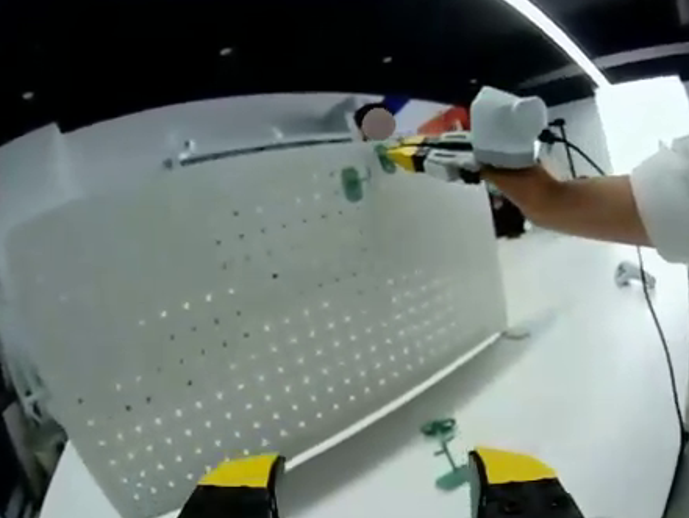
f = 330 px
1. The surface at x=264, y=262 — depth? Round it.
Looks like 36 cm.
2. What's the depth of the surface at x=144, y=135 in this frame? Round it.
Somewhere near 235 cm.
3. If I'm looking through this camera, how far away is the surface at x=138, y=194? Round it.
29 cm from the camera.
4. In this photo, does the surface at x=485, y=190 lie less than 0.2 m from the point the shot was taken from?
nope
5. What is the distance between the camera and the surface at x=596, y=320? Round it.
The surface at x=596, y=320 sits about 50 cm away.
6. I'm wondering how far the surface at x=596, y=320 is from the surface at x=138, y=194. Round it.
roughly 75 cm
